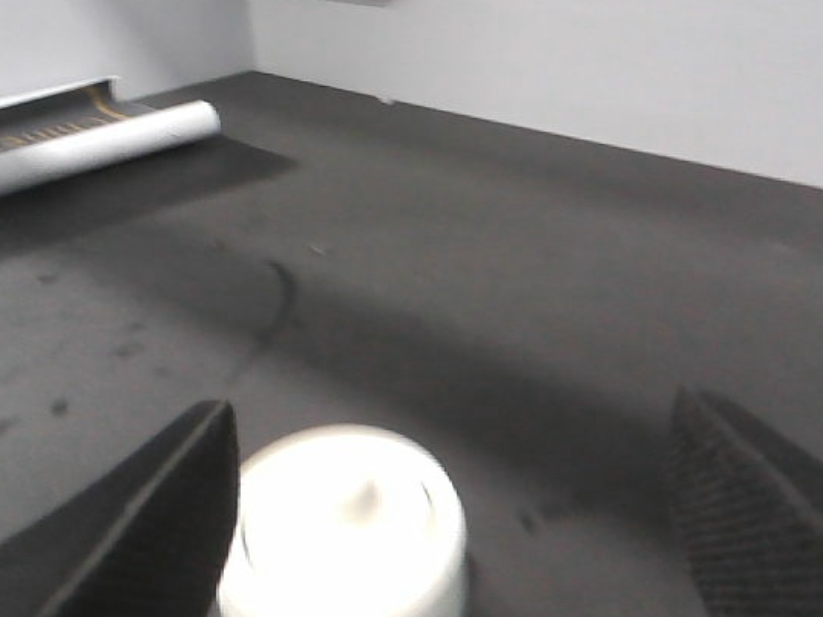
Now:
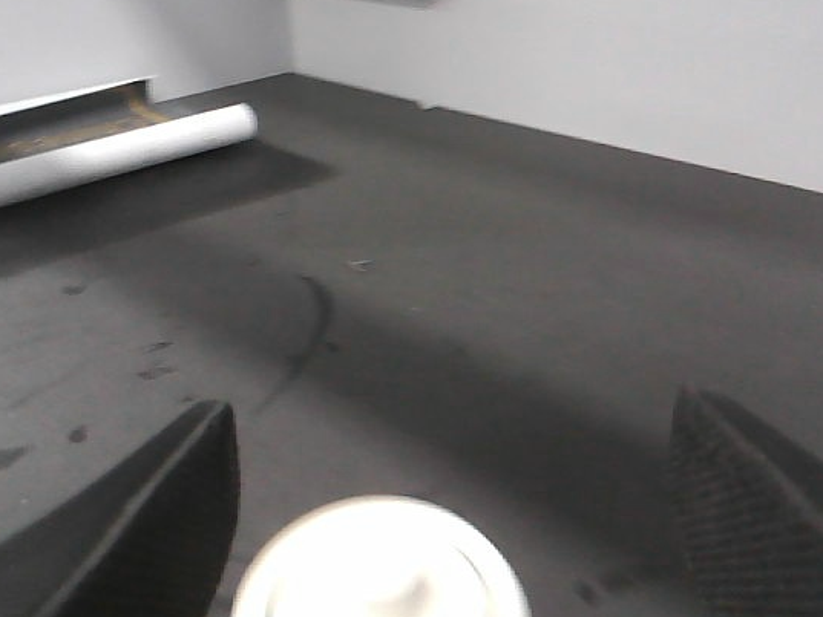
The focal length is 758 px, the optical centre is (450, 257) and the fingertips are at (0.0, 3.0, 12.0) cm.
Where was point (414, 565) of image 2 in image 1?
[367, 475]
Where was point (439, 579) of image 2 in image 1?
[388, 486]
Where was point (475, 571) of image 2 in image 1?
[424, 490]
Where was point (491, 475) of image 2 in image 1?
[444, 427]
